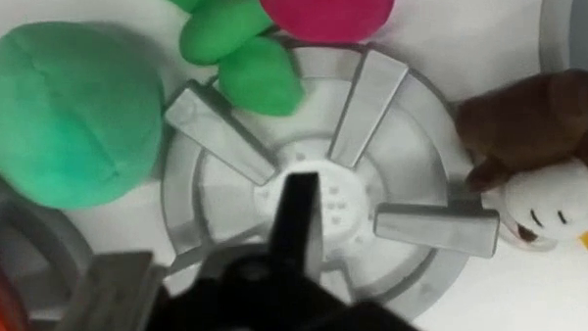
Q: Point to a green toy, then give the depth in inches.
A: (229,24), 11 inches
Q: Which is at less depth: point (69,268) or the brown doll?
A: the brown doll
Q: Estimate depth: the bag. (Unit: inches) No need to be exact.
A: not visible
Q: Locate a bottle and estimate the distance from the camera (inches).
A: not visible
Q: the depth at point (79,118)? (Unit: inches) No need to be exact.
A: 10 inches
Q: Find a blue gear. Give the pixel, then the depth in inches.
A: not visible
